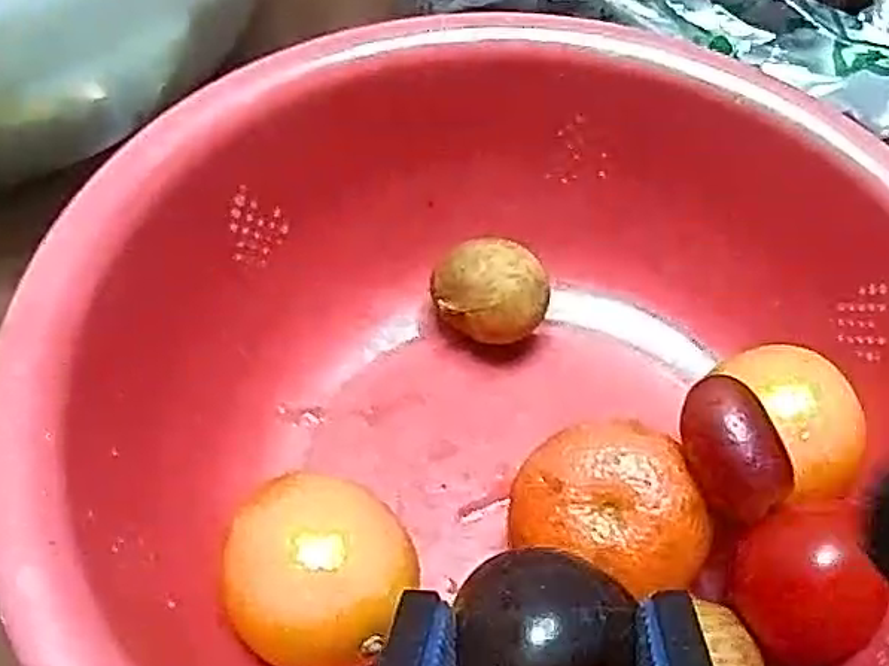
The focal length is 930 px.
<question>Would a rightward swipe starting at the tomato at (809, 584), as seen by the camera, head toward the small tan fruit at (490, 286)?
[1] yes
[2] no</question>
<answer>2</answer>
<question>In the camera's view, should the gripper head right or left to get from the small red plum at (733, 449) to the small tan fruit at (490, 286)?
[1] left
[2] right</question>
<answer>1</answer>
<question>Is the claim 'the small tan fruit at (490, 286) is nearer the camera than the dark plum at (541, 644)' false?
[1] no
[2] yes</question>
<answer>2</answer>
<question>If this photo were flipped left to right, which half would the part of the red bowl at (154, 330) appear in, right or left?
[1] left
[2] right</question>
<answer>2</answer>
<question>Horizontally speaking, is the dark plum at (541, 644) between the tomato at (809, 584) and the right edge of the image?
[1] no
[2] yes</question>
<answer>1</answer>
